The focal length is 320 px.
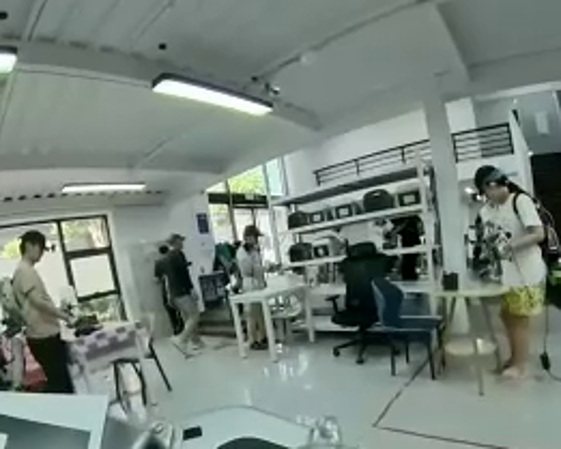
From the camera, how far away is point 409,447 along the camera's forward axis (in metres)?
1.421

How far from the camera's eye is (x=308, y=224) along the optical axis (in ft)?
13.804

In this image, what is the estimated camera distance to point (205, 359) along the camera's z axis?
374.6 centimetres

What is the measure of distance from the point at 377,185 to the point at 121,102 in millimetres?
2858

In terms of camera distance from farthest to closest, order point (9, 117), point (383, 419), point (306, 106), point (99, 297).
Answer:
1. point (99, 297)
2. point (306, 106)
3. point (9, 117)
4. point (383, 419)

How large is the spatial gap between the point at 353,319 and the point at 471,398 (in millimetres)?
1454

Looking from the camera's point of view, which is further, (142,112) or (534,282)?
(142,112)

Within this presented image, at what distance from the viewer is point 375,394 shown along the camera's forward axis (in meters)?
2.141

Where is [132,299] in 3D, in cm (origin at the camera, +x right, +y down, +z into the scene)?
(-269.1, 124.1, 549.7)

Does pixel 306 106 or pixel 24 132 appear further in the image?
pixel 306 106

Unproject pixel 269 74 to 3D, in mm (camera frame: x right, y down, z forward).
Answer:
(-99, -1433, 3162)

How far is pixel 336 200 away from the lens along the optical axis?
167.25 inches

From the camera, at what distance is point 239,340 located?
3683 millimetres

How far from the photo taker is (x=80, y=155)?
396.8 centimetres

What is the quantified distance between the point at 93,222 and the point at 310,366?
4.853m

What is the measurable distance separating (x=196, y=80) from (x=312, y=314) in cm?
295.3

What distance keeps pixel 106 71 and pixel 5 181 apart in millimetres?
2898

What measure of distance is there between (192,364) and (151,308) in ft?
7.478

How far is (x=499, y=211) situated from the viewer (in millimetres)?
2100

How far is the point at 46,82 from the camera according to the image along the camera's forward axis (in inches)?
95.28

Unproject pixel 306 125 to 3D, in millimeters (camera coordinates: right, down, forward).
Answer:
(321, -1264, 4290)

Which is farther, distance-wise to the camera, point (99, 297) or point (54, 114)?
point (99, 297)

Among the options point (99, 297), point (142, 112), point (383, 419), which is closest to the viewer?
point (383, 419)
